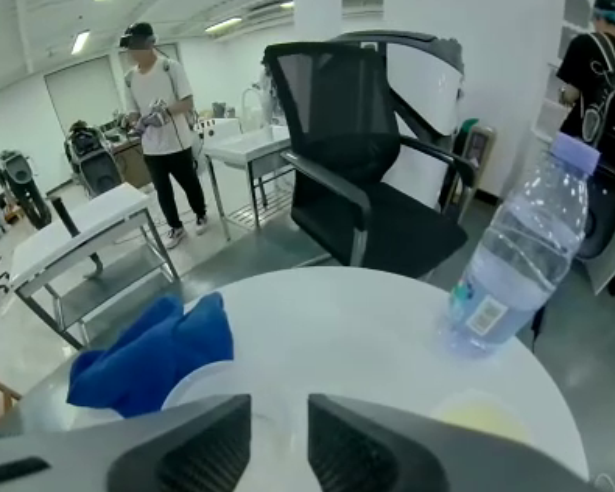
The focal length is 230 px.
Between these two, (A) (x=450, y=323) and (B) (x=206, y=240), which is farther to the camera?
(B) (x=206, y=240)

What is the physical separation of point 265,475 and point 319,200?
808 millimetres

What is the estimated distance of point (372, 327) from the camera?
0.743ft

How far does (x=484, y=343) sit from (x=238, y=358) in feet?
0.723

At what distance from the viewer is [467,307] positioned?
0.171 m

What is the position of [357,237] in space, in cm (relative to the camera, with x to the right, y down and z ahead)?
(11.5, -2.1, 54.4)

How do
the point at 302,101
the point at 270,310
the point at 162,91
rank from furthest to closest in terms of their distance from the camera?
the point at 162,91
the point at 302,101
the point at 270,310

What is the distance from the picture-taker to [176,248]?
1509 millimetres

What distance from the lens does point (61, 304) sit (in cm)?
77.5

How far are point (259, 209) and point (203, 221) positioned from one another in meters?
0.447

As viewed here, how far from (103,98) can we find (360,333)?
21.479 ft

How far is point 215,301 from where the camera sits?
0.184m

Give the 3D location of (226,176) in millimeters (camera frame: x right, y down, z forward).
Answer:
(-938, -840, 2645)

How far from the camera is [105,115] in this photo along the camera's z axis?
12.526 ft

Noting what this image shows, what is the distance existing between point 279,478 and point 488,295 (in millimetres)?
205

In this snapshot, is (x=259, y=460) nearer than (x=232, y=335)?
Yes

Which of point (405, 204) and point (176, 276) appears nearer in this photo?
point (405, 204)

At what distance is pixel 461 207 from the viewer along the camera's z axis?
0.772m

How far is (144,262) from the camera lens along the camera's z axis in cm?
104.4

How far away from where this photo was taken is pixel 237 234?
159.2cm

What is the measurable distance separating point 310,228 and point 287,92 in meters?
0.419

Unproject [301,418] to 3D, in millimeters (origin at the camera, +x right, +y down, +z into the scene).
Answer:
(-2, 136, 157)

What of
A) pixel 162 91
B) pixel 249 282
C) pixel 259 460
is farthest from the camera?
pixel 162 91
